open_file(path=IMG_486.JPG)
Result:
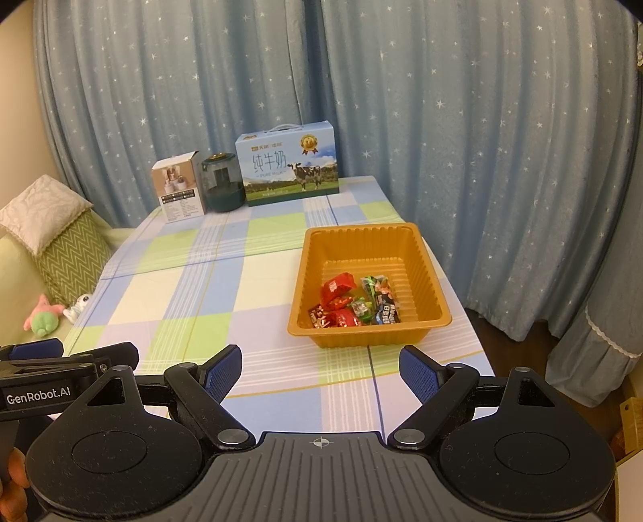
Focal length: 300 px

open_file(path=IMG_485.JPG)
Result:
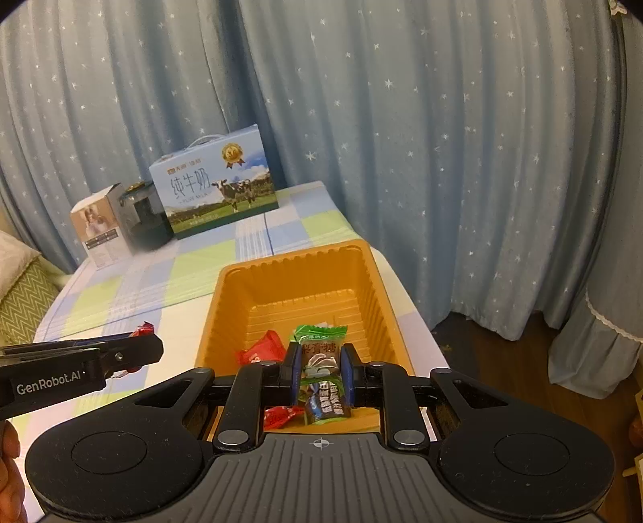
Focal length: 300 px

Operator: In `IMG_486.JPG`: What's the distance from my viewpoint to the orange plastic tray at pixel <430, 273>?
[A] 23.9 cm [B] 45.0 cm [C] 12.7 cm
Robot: B
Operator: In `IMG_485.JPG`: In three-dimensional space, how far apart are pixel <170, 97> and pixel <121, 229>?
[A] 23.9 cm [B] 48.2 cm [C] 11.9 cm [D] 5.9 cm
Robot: B
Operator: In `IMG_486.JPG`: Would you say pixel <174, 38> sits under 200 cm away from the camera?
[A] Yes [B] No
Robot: A
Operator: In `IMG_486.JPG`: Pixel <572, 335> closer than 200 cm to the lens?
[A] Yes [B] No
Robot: A
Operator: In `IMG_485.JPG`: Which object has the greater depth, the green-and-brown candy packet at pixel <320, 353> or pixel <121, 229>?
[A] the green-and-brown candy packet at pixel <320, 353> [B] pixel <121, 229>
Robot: B
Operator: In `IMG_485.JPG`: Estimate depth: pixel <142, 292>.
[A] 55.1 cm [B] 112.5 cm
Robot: A
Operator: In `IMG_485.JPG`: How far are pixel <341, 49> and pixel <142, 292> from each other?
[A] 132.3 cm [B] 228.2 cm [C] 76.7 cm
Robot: C
